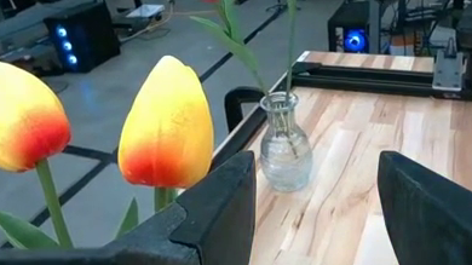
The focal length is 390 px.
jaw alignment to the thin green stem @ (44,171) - left by 4.1 inches, then down by 0.9 inches
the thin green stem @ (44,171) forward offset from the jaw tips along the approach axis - 1.5 inches
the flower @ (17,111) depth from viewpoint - 5.7 inches
